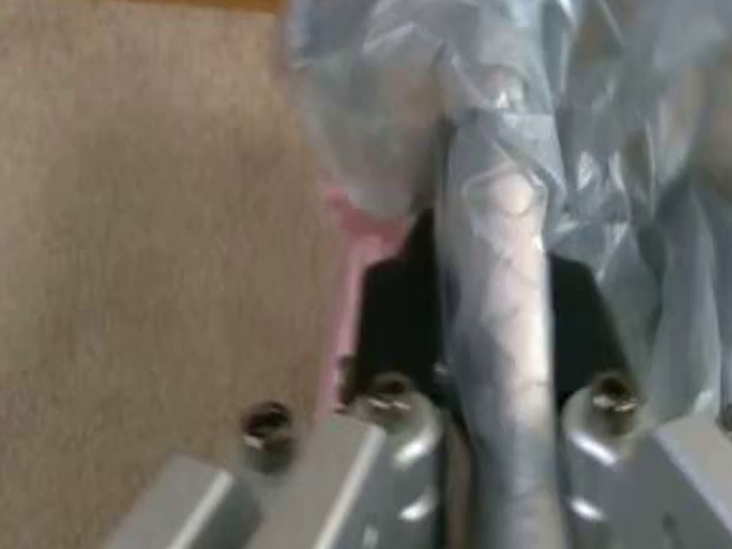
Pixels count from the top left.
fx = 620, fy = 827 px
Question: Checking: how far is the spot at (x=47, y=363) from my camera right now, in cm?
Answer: Around 30.4 centimetres

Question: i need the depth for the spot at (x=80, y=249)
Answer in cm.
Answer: Around 31.9 centimetres

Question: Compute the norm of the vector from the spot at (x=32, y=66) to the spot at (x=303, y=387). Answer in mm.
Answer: Around 192 millimetres

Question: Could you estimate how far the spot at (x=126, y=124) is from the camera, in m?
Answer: Around 0.341 metres

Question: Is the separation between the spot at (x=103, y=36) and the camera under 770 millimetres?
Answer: Yes

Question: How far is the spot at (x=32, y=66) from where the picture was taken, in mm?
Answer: Around 336 millimetres

